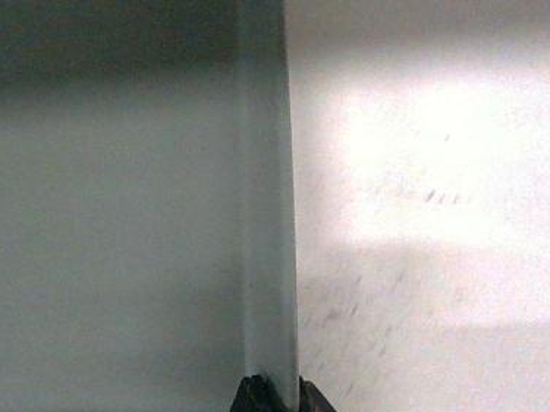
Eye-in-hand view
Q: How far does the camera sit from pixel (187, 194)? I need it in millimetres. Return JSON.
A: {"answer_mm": 106}
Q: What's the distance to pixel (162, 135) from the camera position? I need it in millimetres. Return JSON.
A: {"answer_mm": 110}
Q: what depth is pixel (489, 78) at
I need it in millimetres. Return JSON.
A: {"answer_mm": 122}
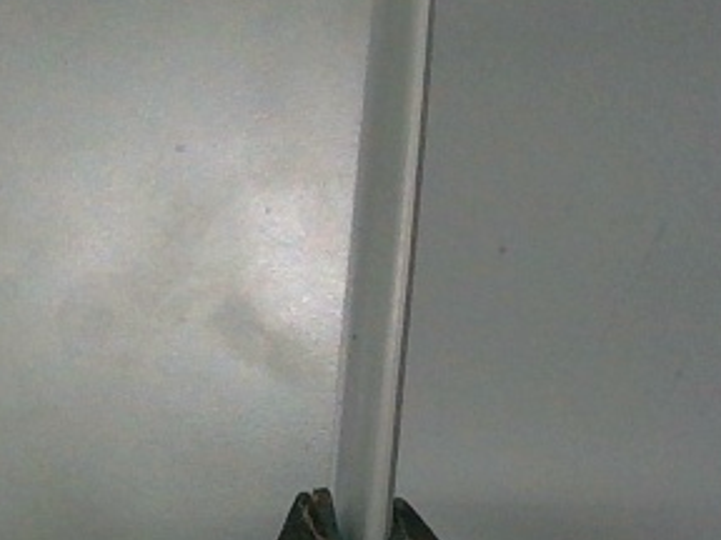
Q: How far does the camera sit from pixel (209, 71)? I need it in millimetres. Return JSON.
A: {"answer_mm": 121}
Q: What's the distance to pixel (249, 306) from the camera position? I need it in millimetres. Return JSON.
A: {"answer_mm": 113}
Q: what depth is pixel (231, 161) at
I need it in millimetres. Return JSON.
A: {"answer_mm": 118}
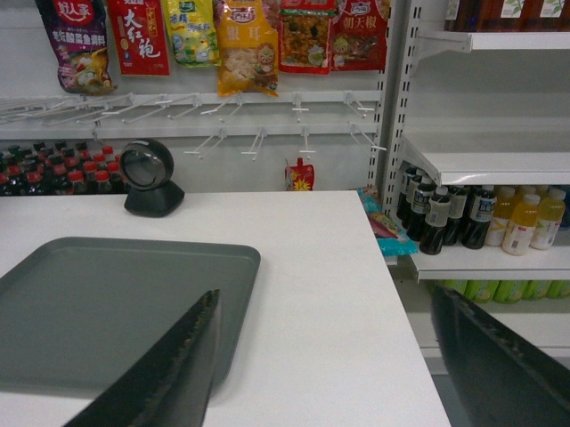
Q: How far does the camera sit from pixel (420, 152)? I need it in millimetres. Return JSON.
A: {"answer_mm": 955}
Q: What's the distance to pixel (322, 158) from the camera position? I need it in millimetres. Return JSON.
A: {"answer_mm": 1166}
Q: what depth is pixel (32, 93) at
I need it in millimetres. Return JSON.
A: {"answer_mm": 1036}
